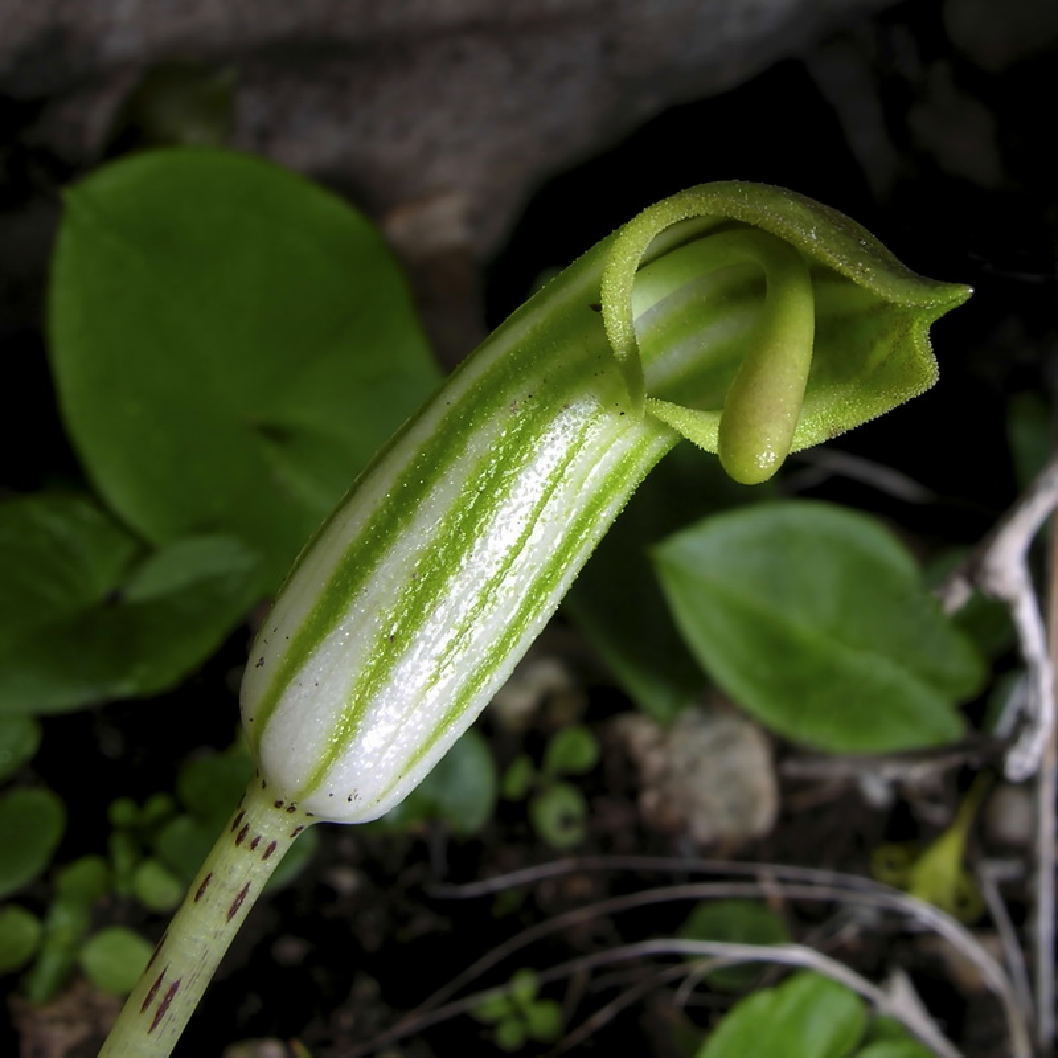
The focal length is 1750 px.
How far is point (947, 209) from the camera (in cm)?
14.5
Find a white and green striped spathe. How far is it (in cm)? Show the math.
Location: (565, 470)
Endpoints: (253, 745), (851, 221)
Apparent size = √((851 - 253)² + (745 - 221)²) = 795 px
Real size ≈ 4.2 cm
Distance from the camera = focal length · real size / apparent size = 1750 · 4.2 / 795 = 9.2 cm
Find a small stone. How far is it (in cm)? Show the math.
Location: (704, 775)
Endpoints: (619, 720), (774, 820)
Apparent size = √((774 - 619)² + (820 - 720)²) = 184 px
Real size ≈ 1.6 cm
Distance from the camera = focal length · real size / apparent size = 1750 · 1.6 / 184 = 15.2 cm
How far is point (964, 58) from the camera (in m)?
0.144
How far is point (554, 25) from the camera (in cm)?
15.5
